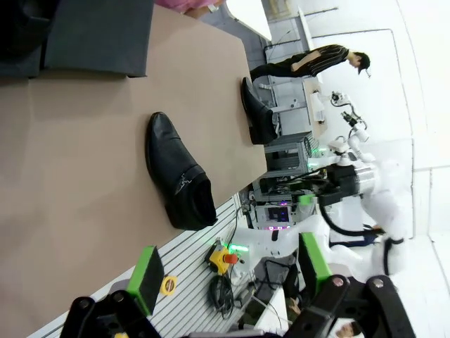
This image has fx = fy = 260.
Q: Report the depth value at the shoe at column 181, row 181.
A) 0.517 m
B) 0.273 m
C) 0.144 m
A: A
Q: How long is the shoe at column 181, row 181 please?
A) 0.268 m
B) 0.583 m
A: A
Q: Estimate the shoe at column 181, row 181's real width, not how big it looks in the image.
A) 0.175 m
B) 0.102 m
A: B
